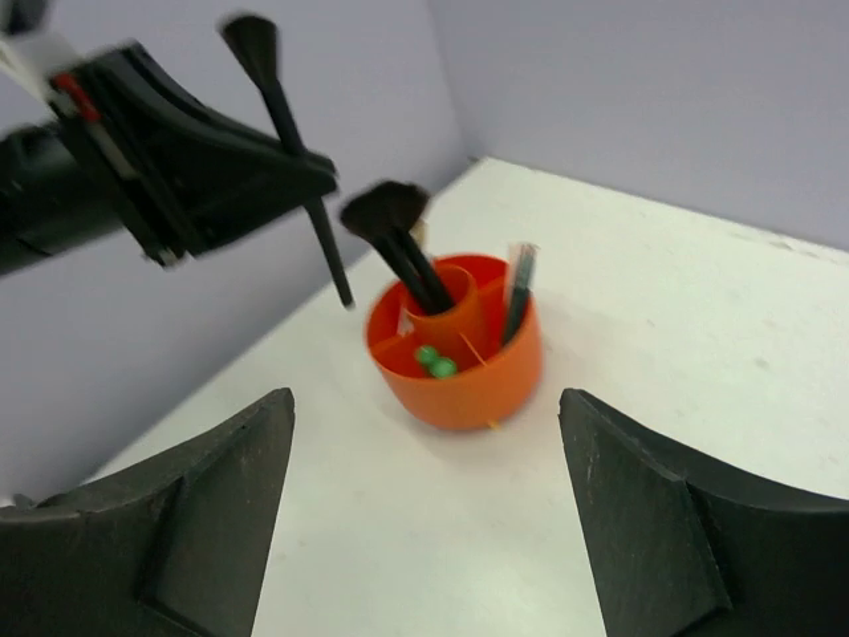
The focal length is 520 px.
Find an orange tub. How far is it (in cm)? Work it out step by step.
Location: (496, 378)
Edges: (388, 384), (534, 304)
Size in pixels = √((534 - 388)² + (384 - 304)²) = 166 px
Actual size ≈ 13.5 cm
Depth = focal length · actual size / size in pixels = 520 · 13.5 / 166 = 42.3 cm
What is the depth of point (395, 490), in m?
0.452
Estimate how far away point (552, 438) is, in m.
0.443
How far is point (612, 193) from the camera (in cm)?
64.2
